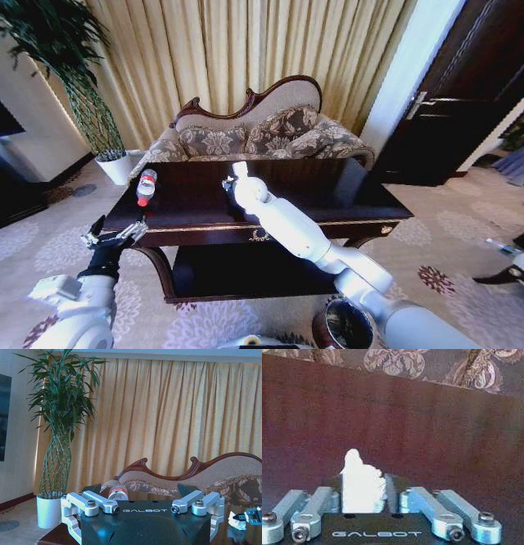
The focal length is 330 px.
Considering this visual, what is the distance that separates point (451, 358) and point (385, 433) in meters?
1.06

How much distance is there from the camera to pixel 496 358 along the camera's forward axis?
123.4cm

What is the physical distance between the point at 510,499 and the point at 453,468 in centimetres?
4.9

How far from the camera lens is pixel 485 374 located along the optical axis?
4.145 ft

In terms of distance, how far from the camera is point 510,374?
122.5 cm

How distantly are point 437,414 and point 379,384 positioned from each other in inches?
3.43

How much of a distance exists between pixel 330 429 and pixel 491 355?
1080 mm

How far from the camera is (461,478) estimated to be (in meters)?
0.28

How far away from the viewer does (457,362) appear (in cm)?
130.3

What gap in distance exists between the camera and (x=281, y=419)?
1.031ft

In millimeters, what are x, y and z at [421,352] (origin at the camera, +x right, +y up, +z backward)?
(113, 379, -1282)

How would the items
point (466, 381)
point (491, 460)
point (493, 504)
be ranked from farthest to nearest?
point (466, 381) > point (491, 460) > point (493, 504)

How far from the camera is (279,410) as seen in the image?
1.069 feet

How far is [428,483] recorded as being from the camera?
269 mm

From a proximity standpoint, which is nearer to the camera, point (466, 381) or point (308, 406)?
point (308, 406)

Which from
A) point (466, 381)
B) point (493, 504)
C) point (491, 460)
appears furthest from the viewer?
point (466, 381)

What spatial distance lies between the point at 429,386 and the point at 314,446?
17.7cm

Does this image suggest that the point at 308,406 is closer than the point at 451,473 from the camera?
No

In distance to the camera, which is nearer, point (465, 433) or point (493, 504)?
point (493, 504)

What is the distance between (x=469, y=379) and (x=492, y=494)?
1.10 meters

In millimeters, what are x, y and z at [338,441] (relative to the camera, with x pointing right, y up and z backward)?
(-50, 5, -296)

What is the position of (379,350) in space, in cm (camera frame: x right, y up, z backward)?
(-5.2, 38.8, -128.6)

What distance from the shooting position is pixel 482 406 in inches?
14.72
